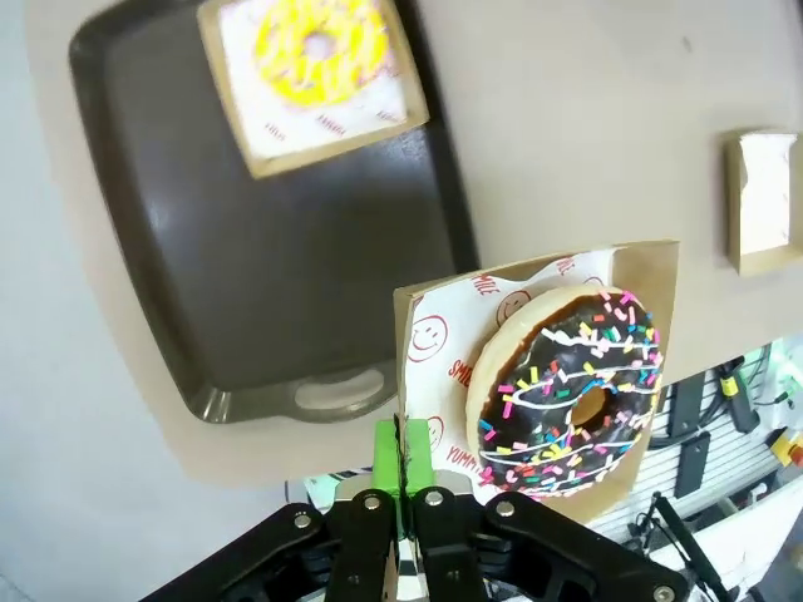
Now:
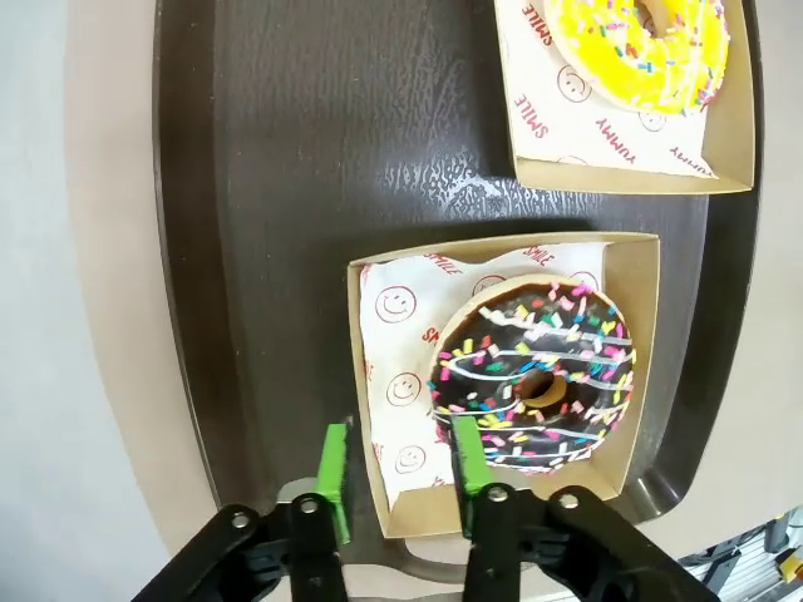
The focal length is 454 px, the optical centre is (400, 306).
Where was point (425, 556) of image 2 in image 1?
[309, 409]
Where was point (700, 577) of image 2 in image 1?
[673, 461]
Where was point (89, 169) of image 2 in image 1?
[79, 220]
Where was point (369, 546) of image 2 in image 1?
[273, 406]
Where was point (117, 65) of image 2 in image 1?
[78, 163]
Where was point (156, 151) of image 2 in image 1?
[105, 205]
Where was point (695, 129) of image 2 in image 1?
[396, 92]
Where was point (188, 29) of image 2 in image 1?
[105, 139]
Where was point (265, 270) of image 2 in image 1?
[174, 249]
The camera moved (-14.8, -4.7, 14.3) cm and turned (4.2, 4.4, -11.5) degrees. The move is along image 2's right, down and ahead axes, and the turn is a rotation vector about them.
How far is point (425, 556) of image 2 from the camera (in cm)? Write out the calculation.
Same point in image 1: (309, 409)
Lens distortion: too large to triangulate
Estimated depth ≈ 24.2 cm
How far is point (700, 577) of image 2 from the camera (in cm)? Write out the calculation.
Same point in image 1: (673, 461)
Lens distortion: too large to triangulate
Estimated depth ≈ 56.6 cm
